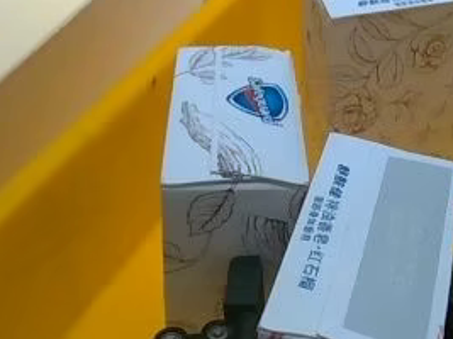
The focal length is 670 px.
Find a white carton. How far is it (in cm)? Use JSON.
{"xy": [234, 173], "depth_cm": 16.1}
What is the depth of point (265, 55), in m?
0.191
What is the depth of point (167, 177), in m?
0.154
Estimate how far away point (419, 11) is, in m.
0.221
